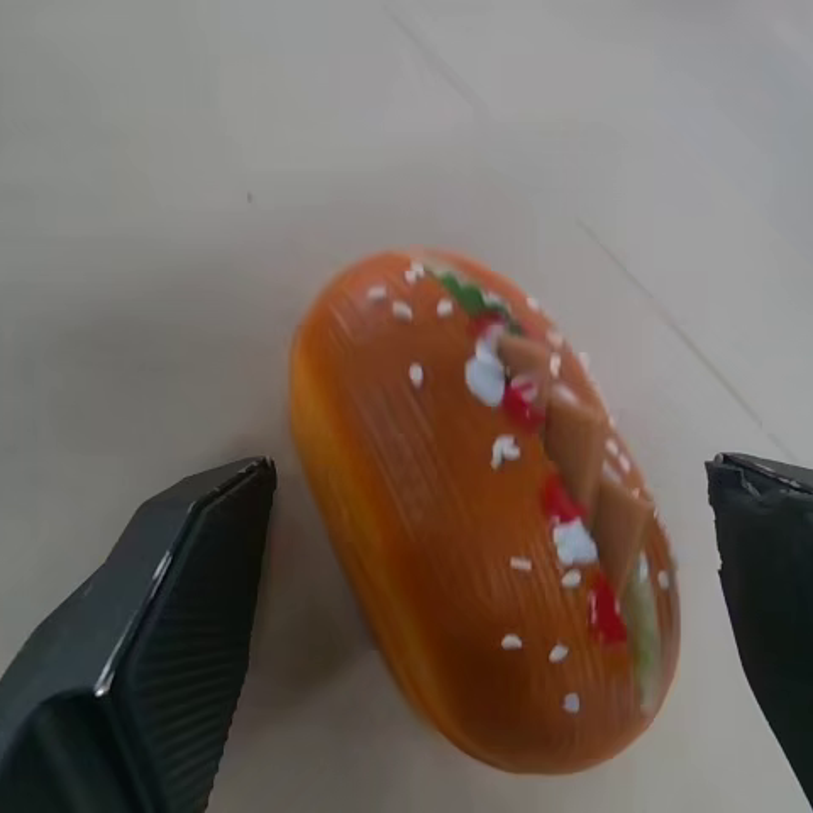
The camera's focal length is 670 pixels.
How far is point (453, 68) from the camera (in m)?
0.173
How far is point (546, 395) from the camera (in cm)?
8.9
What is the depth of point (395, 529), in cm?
8.4
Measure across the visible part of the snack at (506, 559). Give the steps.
Physical size ≈ 7.6 cm
Edge pixels: (362, 259), (603, 760)
Size in the image = sqrt((603 - 362)^2 + (760 - 259)^2) = 556 px
